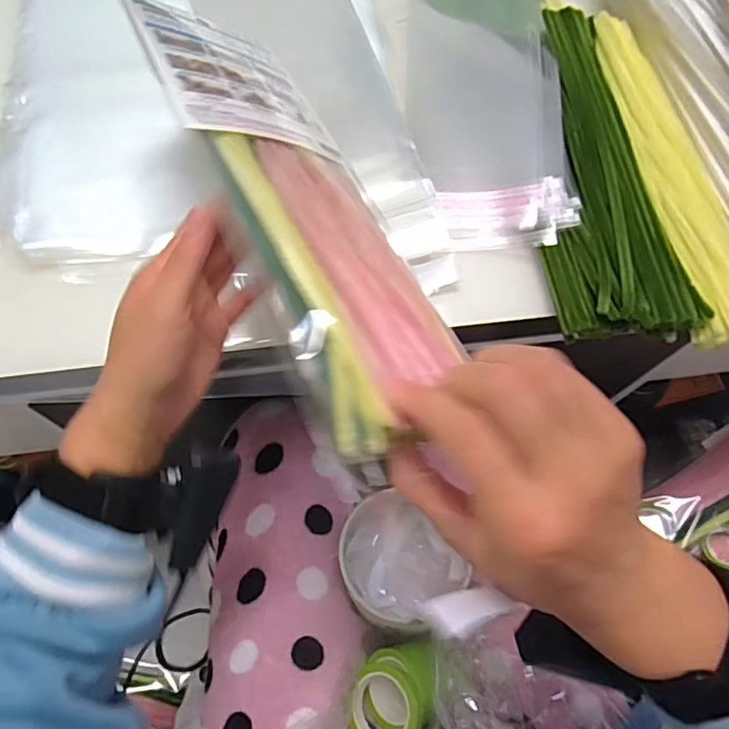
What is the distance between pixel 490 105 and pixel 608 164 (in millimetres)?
107

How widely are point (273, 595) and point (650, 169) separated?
1.461 feet

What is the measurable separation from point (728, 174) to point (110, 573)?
1.670 feet

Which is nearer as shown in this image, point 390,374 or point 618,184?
point 390,374

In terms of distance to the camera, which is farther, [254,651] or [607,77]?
[607,77]

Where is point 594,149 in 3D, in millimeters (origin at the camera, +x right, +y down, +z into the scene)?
(180, -168, 466)

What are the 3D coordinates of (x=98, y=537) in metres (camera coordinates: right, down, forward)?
(-0.127, 0.083, 0.260)

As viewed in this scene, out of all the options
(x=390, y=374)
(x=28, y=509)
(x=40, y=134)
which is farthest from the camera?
(x=40, y=134)

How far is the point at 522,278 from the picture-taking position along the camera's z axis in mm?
438

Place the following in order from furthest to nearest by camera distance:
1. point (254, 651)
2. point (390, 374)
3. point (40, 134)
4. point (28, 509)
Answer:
point (40, 134)
point (254, 651)
point (28, 509)
point (390, 374)

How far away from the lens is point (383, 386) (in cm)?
21.9

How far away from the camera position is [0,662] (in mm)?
240

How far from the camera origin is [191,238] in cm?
27.7

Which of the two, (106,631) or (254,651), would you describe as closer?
(106,631)

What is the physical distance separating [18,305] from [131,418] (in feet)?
0.721

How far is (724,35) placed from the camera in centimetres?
46.6

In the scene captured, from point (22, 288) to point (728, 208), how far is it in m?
0.544

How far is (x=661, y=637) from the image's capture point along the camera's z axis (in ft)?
0.753

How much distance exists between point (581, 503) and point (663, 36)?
1.566 feet

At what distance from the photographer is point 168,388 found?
0.283 metres

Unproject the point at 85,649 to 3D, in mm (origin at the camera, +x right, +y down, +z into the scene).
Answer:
(-132, 135, 254)

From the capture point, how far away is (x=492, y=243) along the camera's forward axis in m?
0.447

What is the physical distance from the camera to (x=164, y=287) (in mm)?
268
